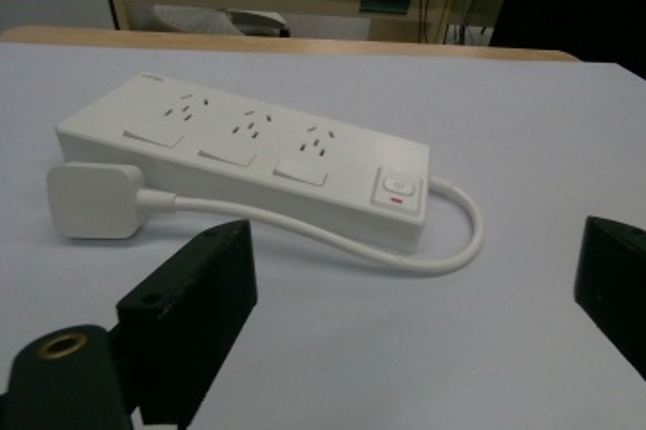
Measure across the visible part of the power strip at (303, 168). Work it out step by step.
True span ≈ 21.0 cm
Edge pixels: (80, 111), (424, 200)
Span in the image = sqrt((424 - 80)^2 + (200 - 111)^2) = 355 px
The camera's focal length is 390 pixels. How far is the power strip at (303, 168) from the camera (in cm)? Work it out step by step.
Depth = focal length * true span / span in the image = 390 * 21.0 / 355 = 23.1 cm
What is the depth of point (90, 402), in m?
0.048
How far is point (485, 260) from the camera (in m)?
0.242
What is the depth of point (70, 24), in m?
1.158
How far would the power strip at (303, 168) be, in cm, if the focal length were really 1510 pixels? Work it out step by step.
Depth = focal length * true span / span in the image = 1510 * 21.0 / 355 = 89.3 cm
